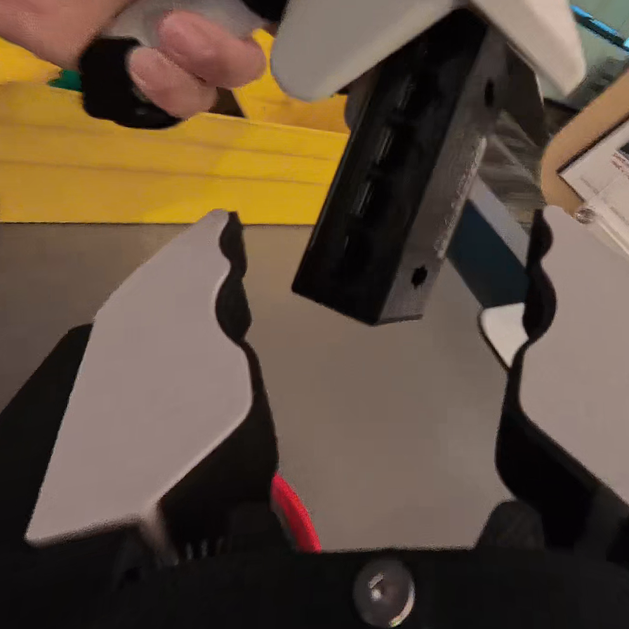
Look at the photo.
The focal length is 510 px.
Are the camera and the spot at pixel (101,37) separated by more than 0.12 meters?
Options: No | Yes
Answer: Yes
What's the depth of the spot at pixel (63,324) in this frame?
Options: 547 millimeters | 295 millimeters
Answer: 295 millimeters
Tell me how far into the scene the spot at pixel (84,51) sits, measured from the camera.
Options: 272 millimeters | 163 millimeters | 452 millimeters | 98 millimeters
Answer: 163 millimeters
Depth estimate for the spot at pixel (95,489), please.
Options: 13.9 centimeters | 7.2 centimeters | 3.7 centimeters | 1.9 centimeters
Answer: 7.2 centimeters
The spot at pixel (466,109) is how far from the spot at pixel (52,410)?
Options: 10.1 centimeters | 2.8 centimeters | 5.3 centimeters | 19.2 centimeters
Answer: 10.1 centimeters
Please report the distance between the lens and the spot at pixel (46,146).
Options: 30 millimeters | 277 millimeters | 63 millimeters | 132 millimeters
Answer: 277 millimeters
